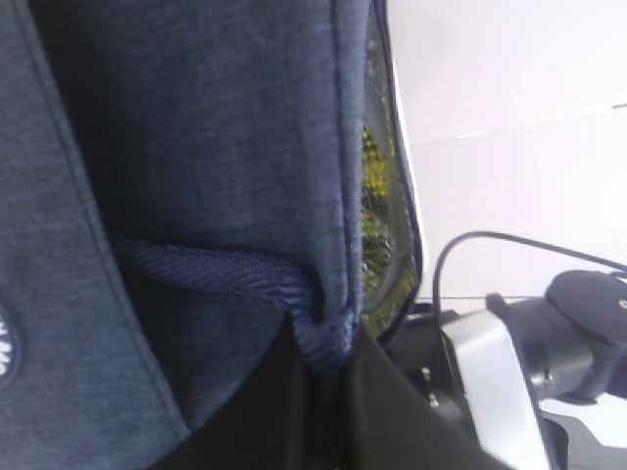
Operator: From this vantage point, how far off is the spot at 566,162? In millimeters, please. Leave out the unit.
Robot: 779
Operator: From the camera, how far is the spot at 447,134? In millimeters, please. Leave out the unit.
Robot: 836
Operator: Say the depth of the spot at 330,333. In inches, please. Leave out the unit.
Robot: 3.8
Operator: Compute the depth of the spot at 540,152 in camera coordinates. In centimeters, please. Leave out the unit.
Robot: 79.0
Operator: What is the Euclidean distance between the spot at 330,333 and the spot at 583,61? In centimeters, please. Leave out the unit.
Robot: 79.2
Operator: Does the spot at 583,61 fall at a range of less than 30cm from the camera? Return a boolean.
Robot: False
